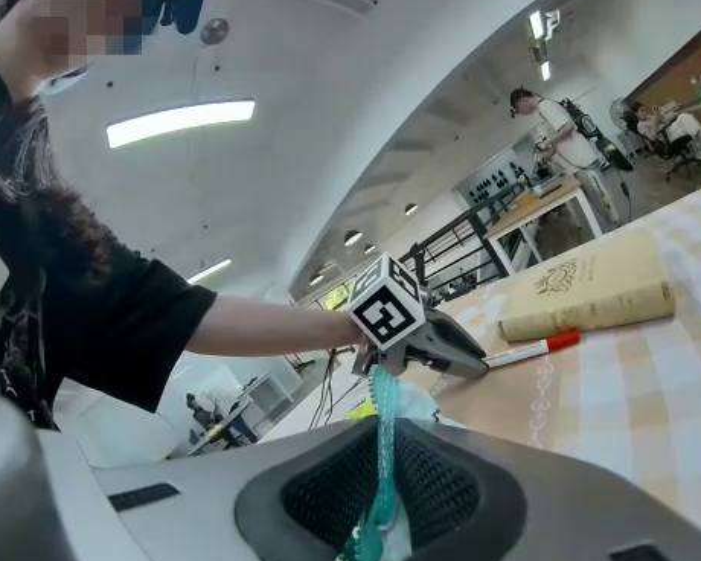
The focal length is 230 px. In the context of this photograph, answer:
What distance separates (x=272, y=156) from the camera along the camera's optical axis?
138.88 inches

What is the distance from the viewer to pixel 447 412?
242mm

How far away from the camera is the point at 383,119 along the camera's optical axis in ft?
7.798

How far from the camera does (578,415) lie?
0.369 ft

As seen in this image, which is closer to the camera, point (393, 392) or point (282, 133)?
point (393, 392)

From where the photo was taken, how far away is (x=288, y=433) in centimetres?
51.9

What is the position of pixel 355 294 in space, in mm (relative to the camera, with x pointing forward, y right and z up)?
(248, 6, -16)

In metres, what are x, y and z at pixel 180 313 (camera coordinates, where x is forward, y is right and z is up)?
(0.262, -0.215, -0.036)

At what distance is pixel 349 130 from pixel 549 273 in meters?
3.115

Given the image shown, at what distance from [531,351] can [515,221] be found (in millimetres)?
1717

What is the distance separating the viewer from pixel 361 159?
2.827 meters

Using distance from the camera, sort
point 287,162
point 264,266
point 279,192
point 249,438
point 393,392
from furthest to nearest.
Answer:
point 264,266 > point 279,192 > point 287,162 > point 249,438 > point 393,392

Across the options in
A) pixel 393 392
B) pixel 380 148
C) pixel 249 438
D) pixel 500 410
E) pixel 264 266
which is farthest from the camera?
pixel 264 266

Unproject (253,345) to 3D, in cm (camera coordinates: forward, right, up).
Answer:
(29.6, -13.1, -8.4)

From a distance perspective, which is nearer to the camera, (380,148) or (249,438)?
(380,148)

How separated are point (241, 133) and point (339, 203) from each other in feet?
5.478

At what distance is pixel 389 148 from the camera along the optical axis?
8.739 ft

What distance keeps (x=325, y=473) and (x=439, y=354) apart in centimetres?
22.1

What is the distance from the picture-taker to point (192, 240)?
4.015 m

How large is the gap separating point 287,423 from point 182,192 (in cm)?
363.7

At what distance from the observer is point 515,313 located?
25.8 centimetres

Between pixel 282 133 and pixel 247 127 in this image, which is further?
pixel 282 133

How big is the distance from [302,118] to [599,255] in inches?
147.42
